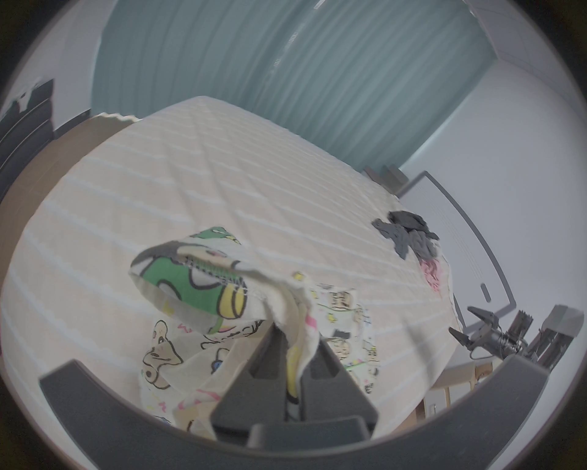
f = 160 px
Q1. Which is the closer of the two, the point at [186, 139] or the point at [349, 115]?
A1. the point at [186, 139]

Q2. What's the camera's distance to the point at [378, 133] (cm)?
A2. 128.1 centimetres

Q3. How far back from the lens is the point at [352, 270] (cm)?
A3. 41.0 centimetres

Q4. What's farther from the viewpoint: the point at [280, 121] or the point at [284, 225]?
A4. the point at [280, 121]

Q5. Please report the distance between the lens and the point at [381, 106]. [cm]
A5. 105.9 centimetres

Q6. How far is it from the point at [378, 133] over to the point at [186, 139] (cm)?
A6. 163.8 centimetres

